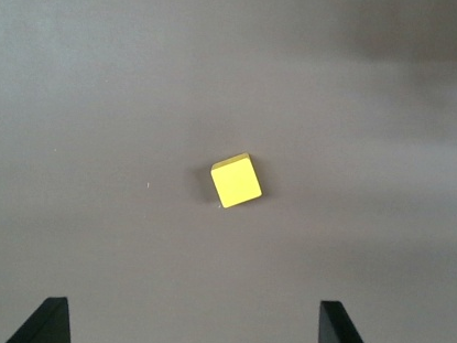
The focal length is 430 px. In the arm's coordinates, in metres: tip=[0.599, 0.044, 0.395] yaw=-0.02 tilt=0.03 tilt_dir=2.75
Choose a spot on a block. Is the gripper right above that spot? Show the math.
Block: pixel (235, 181)
Spot straight below the gripper: (223, 175)
Gap right in the image ≈ 0.014 m
Gap up in the image ≈ -0.007 m
Image right, in the arm's axes = (cos(yaw), sin(yaw)) = (cos(-0.02), sin(-0.02)) = (1.000, -0.020)
Image up, in the arm's axes = (-sin(yaw), cos(yaw)) = (0.020, 1.000)
Move = gap right × image right + gap up × image up = 0.014 × (1.000, -0.020) + (-0.007) × (0.020, 1.000) = (0.014, -0.007) m
Goal = tip + move = (0.599, 0.044) + (0.014, -0.007) = (0.613, 0.037) m
Distance to move = √(0.014² + (-0.007)²) = 0.016 m
Lined up (within 0.02 m)? 0.016 < 0.02, so yes
